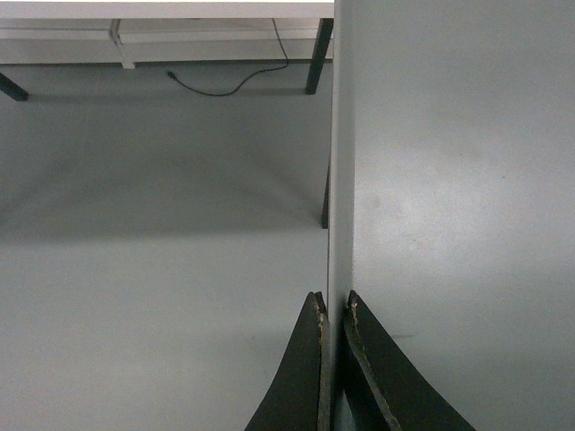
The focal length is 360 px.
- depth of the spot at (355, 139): 12.1 cm
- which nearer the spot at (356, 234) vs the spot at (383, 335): the spot at (383, 335)
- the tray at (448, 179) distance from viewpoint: 11.8 cm
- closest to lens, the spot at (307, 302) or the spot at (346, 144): the spot at (307, 302)
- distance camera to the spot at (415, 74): 12.9 cm
